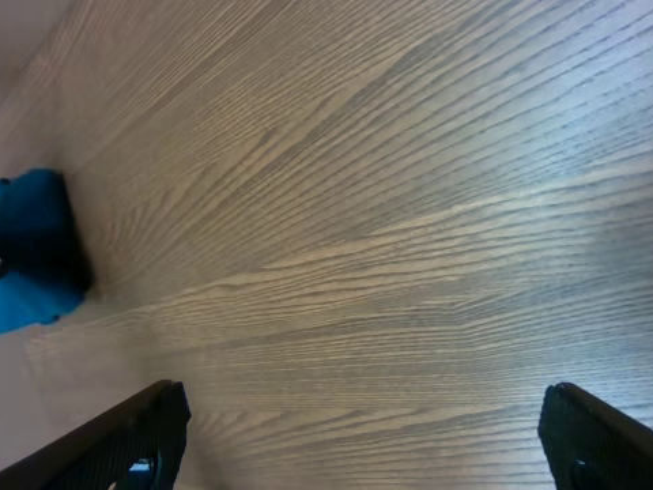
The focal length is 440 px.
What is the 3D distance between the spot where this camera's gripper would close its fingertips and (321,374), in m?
0.376

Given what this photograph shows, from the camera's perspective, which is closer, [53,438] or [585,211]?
[585,211]

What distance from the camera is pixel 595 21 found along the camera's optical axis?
9.66 inches

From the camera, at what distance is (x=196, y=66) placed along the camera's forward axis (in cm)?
45.7

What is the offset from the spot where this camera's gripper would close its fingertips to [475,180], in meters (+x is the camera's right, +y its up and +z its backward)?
(0.100, 0.081, -0.218)

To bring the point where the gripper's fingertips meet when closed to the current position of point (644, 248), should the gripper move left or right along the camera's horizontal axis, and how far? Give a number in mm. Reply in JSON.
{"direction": "right", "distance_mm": 190}

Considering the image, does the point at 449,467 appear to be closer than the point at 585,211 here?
No

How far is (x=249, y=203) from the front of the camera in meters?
0.458

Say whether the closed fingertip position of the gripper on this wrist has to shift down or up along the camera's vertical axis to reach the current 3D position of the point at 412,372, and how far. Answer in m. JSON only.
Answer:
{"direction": "down", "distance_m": 0.078}

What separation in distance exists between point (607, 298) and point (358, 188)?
204mm

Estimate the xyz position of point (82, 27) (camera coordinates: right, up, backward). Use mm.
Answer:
(-296, 265, -559)

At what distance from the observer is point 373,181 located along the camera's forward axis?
364 mm

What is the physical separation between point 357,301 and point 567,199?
19.9 cm

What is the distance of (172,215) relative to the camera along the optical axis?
0.543m

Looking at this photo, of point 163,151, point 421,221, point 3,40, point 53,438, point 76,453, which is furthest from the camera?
point 53,438

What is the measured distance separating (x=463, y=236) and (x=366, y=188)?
91mm

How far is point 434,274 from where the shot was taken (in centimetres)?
35.0

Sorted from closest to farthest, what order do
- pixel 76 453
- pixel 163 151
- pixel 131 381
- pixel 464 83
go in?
pixel 76 453
pixel 464 83
pixel 163 151
pixel 131 381

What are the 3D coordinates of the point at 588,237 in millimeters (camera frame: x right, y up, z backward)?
(172, 5, -275)

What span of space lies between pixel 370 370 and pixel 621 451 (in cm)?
36.3

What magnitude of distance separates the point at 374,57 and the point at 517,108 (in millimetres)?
117

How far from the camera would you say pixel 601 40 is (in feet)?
0.806

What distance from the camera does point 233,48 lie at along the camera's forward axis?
1.381 ft

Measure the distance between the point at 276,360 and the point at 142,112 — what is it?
324 mm

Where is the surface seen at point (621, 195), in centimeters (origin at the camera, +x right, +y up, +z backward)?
(18.3, 3.1, -25.8)

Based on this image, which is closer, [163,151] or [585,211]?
[585,211]

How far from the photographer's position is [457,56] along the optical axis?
298mm
